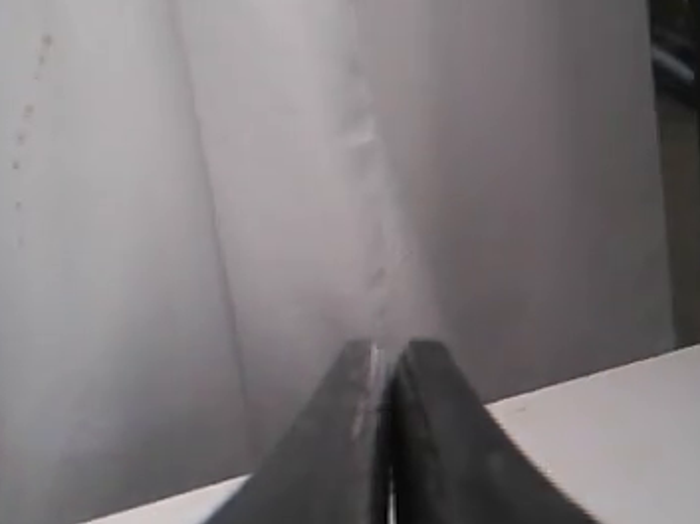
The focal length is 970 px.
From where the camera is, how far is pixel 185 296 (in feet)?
2.865

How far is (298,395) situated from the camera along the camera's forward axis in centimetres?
90.9

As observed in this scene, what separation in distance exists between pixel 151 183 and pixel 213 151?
58 mm

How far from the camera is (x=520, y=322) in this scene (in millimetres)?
939

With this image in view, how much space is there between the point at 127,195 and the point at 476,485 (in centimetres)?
77.3

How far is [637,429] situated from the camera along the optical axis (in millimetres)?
676

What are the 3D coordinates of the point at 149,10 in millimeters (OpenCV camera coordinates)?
(-160, -200, 774)

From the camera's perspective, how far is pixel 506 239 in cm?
90.8

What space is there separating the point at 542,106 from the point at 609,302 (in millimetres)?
217

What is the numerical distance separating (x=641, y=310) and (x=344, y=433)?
919mm

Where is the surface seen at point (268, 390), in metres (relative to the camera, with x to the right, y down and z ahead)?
(-0.075, 0.118, 0.916)

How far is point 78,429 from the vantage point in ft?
2.960

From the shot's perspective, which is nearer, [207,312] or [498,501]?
[498,501]

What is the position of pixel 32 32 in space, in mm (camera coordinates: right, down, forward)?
(-249, -180, 768)

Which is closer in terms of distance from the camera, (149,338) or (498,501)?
(498,501)

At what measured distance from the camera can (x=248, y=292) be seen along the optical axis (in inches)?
34.56

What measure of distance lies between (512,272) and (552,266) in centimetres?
4.1

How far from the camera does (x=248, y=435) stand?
947 mm

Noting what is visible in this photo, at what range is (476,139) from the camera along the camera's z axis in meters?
0.867

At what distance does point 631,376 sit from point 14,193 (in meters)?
0.515
